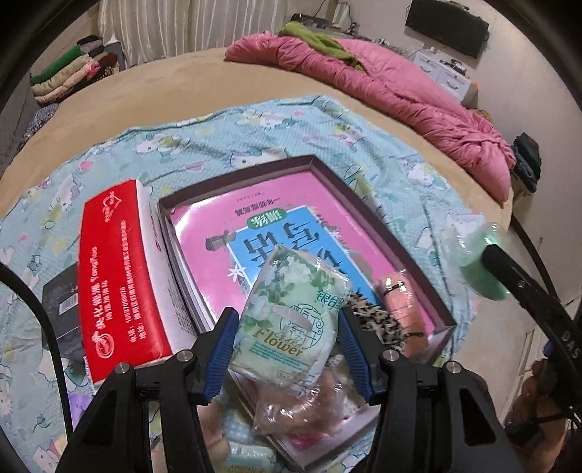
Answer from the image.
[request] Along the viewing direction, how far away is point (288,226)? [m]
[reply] 0.261m or so.
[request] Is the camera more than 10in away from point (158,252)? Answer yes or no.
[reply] no
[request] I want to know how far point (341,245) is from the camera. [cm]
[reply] Roughly 26.0cm.
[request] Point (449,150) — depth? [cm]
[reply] It's 47.4cm away.
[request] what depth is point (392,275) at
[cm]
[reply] It's roughly 22.9cm from the lens.
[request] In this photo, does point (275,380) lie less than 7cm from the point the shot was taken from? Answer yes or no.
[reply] no
